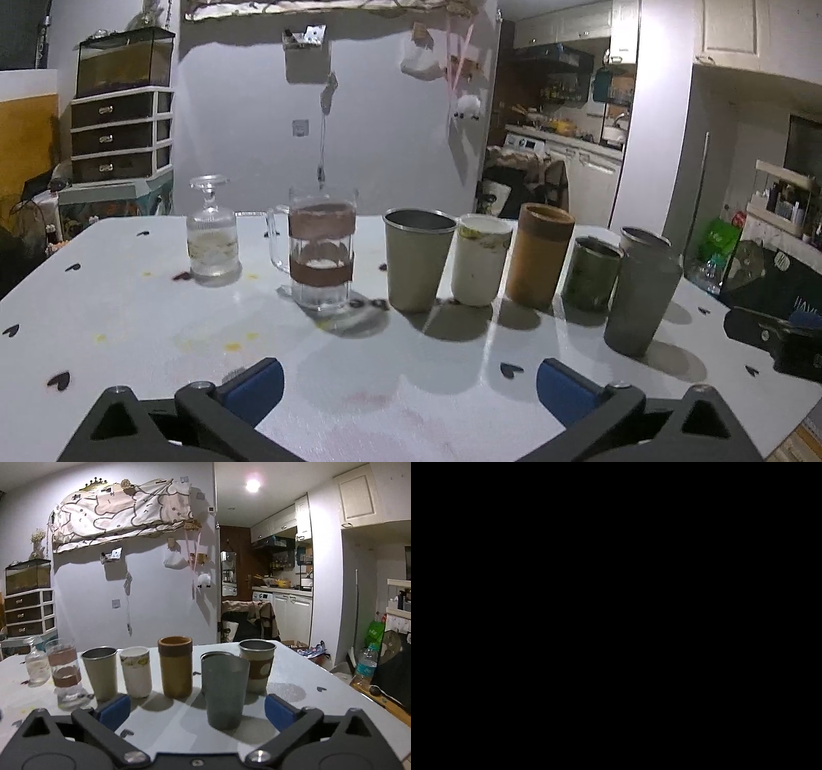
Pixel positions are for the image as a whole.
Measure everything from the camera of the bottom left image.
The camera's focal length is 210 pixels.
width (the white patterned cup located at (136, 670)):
59 mm
